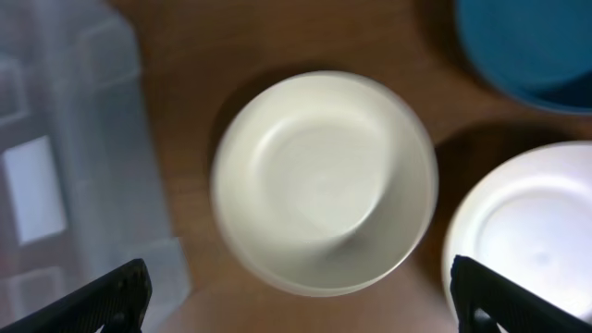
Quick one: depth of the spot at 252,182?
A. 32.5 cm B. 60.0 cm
A. 32.5 cm
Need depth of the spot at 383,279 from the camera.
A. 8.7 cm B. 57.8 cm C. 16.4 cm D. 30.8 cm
D. 30.8 cm
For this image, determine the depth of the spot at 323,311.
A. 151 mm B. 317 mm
B. 317 mm
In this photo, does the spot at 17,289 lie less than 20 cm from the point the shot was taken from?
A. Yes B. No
B. No
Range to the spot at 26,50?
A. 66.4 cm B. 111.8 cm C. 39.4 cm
C. 39.4 cm
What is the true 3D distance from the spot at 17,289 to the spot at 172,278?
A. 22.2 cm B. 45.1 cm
A. 22.2 cm
